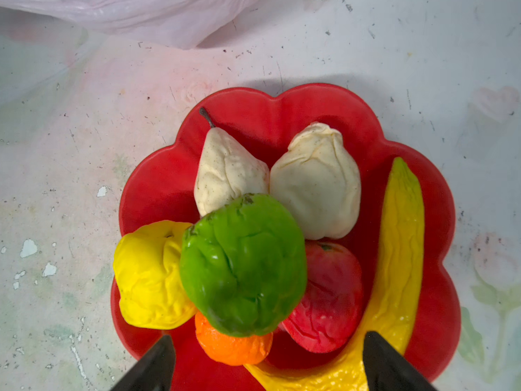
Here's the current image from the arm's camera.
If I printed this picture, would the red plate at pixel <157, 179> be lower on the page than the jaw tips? No.
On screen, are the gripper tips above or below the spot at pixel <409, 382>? Above.
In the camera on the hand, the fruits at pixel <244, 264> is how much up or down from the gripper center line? 0.014 m up.
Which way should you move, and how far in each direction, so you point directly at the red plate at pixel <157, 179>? 0.092 m to the left; 0.017 m up.
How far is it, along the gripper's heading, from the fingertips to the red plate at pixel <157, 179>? 0.127 m.
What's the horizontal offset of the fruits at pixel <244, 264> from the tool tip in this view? 0.009 m to the left.
